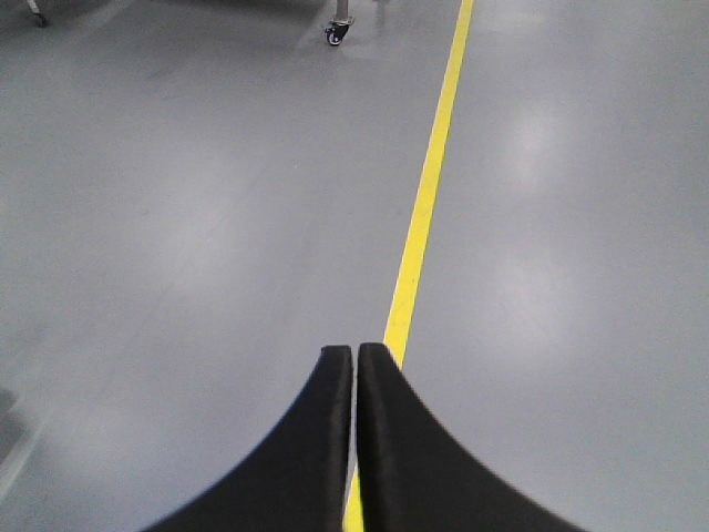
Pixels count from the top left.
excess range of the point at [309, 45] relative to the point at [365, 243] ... 0.78 m
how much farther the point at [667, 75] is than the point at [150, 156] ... 0.51 m
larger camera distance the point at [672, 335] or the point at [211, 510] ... the point at [672, 335]
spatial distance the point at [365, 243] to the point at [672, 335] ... 0.79 m
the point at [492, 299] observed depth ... 1.39 m
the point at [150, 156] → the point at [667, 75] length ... 2.02 m
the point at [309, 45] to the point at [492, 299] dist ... 1.43 m
